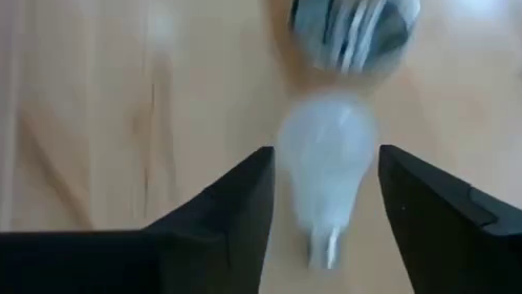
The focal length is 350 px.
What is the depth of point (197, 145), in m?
0.226
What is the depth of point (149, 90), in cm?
23.9
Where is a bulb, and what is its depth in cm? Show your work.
Location: (326, 143)
Endpoints: (298, 225), (344, 93)
Size in the image = sqrt((344 - 298)**2 + (225 - 93)**2) = 140 px
Physical size ~ 9.5 cm
Depth = focal length * physical size / size in the image = 350 * 9.5 / 140 = 23.8 cm
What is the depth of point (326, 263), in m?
0.203
